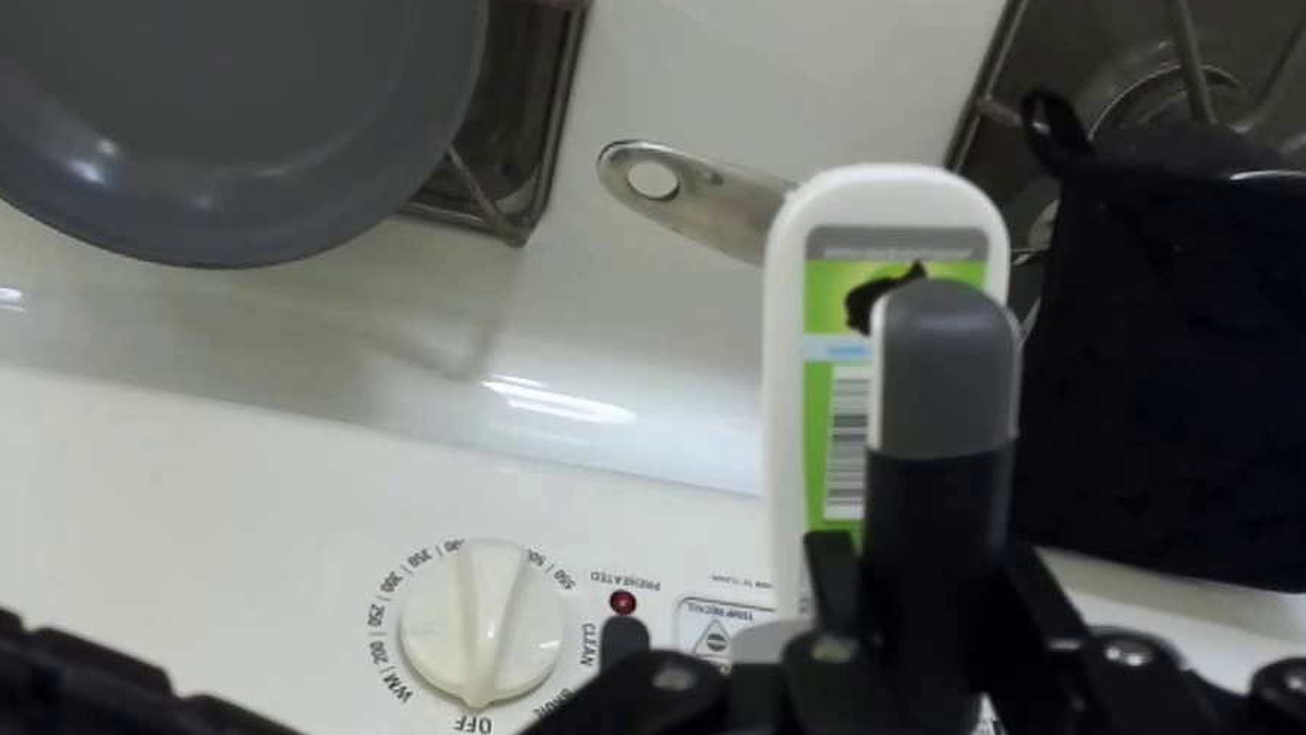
camera depth of the dial (cm): 31.5
the green label camera distance (cm): 16.5
the handle at [717, 208] range from camera (cm): 33.4
